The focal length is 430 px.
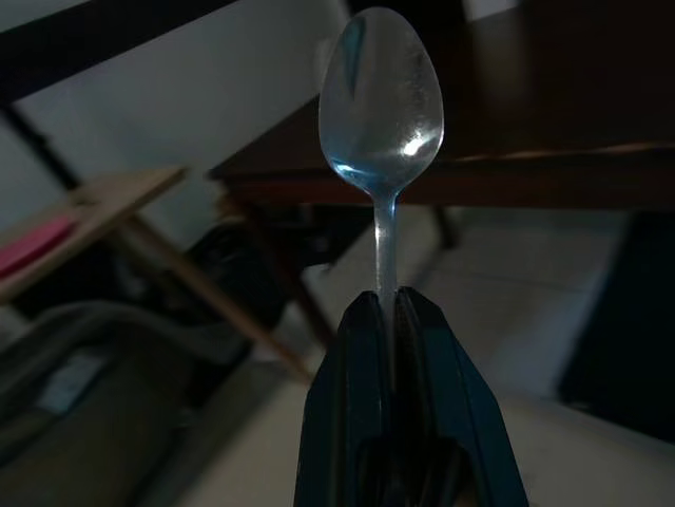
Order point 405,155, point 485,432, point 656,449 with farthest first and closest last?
point 656,449 > point 405,155 > point 485,432

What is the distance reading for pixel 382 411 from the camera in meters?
0.068

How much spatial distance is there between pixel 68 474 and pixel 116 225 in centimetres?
54.6

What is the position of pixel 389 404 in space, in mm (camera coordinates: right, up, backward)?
(9, -26, -71)

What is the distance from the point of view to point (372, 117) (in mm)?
123

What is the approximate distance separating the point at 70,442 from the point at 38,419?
7.7 centimetres

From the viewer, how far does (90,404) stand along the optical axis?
91.7 cm

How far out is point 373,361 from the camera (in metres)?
0.076

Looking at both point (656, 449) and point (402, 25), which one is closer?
point (402, 25)

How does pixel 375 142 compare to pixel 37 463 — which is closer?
pixel 375 142

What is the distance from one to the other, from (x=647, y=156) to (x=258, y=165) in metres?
0.592

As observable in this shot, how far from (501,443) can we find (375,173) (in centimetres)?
7.8

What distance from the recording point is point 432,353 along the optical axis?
7.7 cm

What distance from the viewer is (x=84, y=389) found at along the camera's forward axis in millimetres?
919

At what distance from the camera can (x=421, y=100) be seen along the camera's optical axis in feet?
0.402

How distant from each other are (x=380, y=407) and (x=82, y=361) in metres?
1.055

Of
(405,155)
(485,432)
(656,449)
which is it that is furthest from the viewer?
(656,449)

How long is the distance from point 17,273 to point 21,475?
438mm

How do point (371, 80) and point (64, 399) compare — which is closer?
point (371, 80)

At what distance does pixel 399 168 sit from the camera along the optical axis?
0.123 m

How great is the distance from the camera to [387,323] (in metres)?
0.097

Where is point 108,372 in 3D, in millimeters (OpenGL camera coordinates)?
(-511, -280, -955)

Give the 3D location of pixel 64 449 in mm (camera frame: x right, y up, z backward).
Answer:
(-565, -421, -890)
